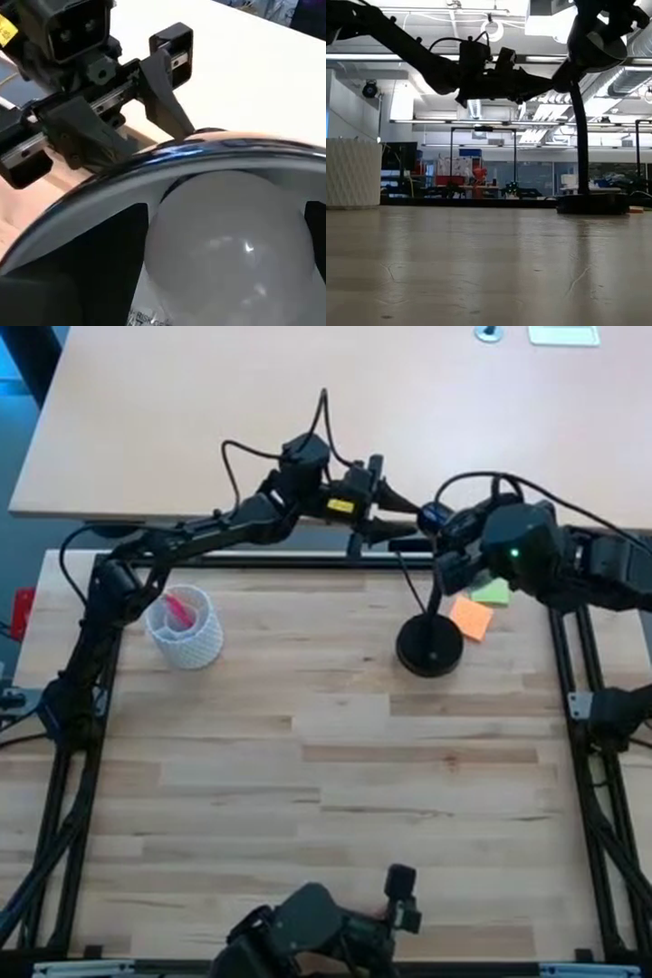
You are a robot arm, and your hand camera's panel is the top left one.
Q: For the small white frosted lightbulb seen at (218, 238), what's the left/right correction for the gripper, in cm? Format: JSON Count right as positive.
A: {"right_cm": -0.5}
